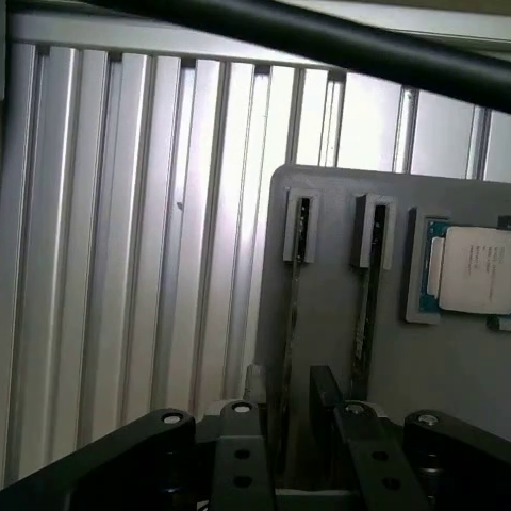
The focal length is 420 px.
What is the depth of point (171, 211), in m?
0.230
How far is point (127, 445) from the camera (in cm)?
8.9
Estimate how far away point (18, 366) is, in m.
0.236
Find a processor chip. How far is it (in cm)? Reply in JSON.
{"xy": [481, 260], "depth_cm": 20.3}
